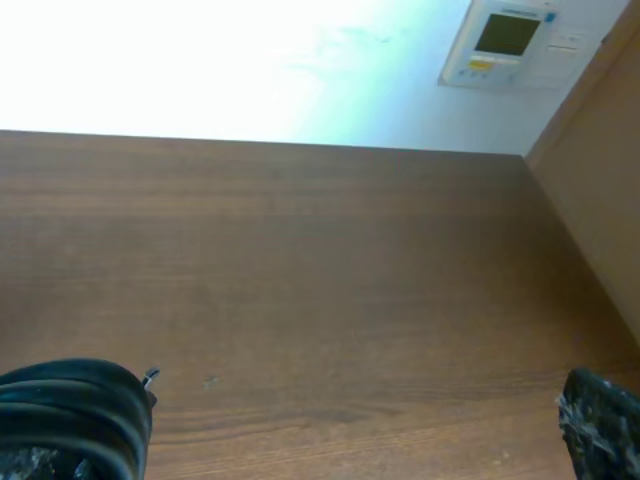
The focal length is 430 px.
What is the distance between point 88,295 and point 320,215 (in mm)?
293

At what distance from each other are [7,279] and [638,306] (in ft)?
2.546

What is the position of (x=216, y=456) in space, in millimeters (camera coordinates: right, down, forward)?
(-93, 196, 398)

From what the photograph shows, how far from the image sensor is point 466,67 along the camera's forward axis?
604mm

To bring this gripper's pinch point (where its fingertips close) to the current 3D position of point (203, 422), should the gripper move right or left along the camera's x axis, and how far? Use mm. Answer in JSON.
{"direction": "left", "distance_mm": 115}

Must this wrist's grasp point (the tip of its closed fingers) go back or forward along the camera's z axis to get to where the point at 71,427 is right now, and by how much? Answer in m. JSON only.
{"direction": "back", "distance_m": 0.018}

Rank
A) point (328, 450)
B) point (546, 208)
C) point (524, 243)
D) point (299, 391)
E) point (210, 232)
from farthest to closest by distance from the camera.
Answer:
point (546, 208) > point (524, 243) > point (210, 232) > point (299, 391) > point (328, 450)

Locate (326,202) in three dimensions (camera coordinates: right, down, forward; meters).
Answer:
(0.010, -0.054, 0.621)

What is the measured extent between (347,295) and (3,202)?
41.7 centimetres

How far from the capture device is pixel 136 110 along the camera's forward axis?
59.7cm

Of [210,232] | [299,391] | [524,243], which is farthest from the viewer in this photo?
[524,243]

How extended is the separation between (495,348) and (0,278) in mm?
557

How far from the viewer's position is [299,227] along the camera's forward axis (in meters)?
0.583

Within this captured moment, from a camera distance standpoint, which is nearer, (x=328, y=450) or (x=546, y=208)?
(x=328, y=450)

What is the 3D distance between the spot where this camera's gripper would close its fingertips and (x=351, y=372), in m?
0.392

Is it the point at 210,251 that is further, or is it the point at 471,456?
the point at 210,251

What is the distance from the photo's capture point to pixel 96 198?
55.1 cm

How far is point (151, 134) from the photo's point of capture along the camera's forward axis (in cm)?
63.1

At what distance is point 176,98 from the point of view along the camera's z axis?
1.945 feet

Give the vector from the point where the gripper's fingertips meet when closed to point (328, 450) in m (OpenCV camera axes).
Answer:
(0.003, 0.168, 0.323)

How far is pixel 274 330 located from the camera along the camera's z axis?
1.591 ft

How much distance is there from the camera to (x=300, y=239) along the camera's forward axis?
572mm

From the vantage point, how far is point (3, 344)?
42.7cm

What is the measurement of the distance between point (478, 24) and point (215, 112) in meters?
0.376

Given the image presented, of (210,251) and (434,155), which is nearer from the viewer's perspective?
(210,251)

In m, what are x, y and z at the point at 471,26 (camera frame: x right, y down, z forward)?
(0.201, -0.283, 0.557)

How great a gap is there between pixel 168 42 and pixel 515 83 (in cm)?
49.5
